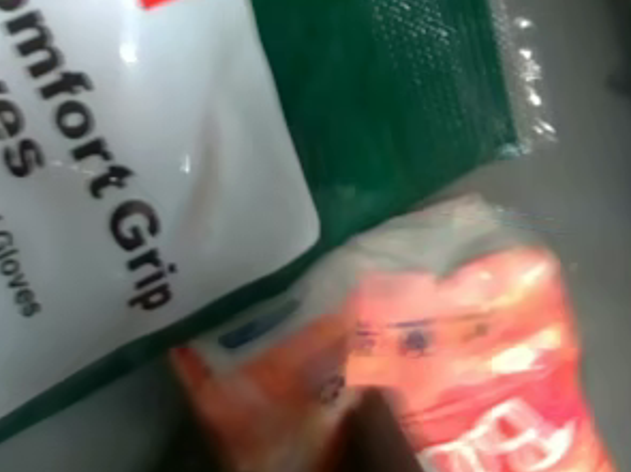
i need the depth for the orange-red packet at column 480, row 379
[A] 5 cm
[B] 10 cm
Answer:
[B] 10 cm
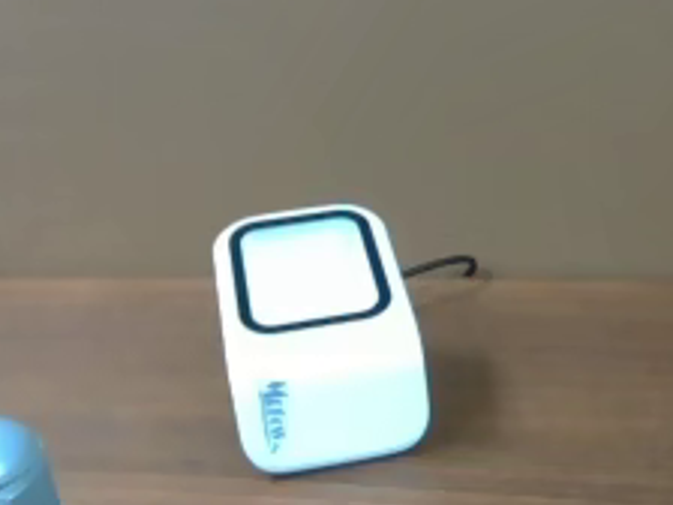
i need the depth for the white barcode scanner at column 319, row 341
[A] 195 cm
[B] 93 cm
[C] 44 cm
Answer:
[C] 44 cm
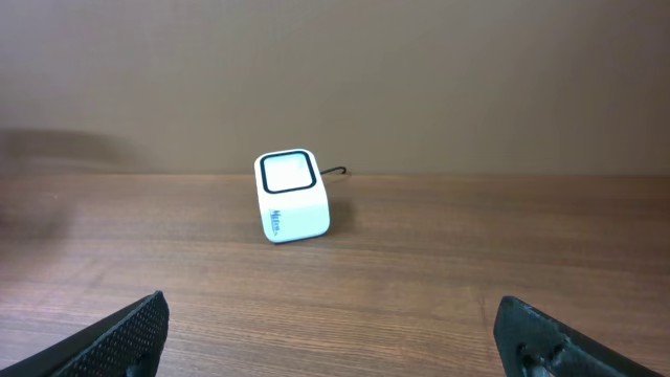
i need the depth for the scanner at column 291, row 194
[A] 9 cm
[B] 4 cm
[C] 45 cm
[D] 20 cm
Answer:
[C] 45 cm
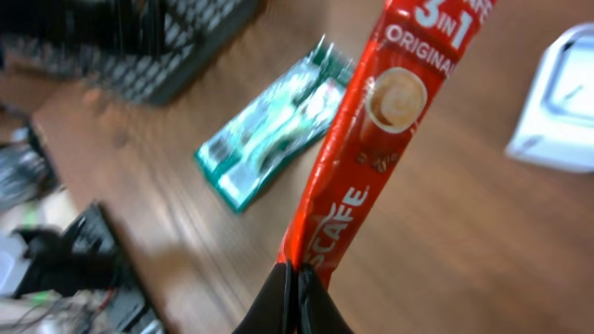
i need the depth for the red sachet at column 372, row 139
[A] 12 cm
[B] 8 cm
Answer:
[B] 8 cm
